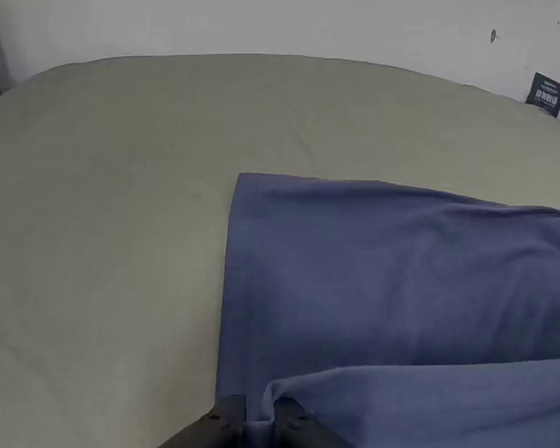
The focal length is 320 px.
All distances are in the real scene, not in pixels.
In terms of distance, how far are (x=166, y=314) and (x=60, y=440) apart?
0.387ft

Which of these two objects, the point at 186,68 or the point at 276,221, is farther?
the point at 186,68

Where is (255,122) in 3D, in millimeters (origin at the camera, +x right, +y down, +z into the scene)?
(-33, -146, 447)

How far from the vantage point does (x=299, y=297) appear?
0.760ft

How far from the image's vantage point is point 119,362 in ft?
0.606

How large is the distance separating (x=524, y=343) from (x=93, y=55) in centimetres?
118.2

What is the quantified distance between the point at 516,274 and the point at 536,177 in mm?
297

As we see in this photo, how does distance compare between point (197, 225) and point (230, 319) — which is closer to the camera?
point (230, 319)

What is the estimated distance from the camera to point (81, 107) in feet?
1.672

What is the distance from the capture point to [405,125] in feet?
1.609

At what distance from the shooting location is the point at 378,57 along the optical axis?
33.98 inches

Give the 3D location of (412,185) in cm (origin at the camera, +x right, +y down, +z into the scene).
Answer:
(15.4, -4.8, 35.6)

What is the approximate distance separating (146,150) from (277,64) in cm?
48.9

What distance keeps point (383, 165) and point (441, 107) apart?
352 mm

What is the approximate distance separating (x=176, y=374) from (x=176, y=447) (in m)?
0.127

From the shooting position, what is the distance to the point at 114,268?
0.241 meters

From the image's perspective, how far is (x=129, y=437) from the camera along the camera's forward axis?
0.150 metres

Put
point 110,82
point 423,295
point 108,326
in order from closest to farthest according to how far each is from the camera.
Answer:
1. point 108,326
2. point 423,295
3. point 110,82

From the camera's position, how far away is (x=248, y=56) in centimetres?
79.4

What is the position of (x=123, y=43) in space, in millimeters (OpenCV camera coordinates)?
(-459, -564, 812)

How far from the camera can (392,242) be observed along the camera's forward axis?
27.6cm

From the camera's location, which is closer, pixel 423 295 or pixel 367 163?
pixel 423 295

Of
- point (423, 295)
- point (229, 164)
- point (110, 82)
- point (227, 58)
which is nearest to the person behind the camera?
point (423, 295)
